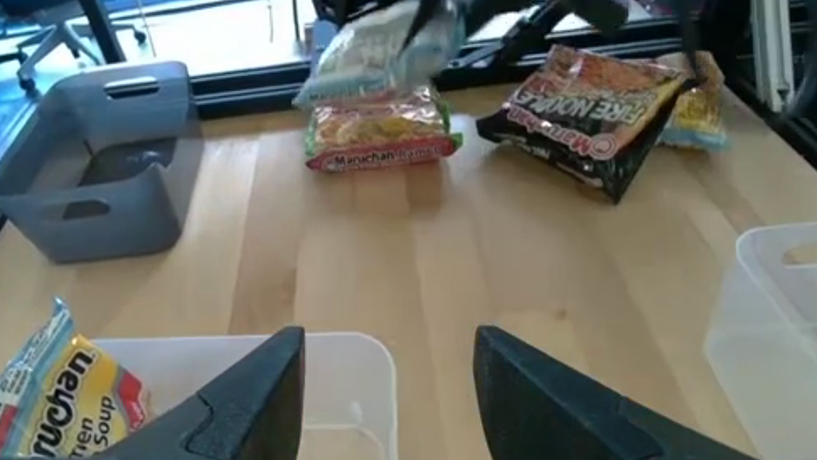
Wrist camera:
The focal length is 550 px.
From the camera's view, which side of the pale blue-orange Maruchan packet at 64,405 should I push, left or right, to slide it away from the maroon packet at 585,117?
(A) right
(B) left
(A)
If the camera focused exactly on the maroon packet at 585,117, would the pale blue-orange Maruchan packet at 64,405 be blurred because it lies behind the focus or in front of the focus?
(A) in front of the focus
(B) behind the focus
(A)
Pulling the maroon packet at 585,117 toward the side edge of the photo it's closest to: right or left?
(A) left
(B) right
(B)
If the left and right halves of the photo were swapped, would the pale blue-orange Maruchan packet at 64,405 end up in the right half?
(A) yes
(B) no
(A)
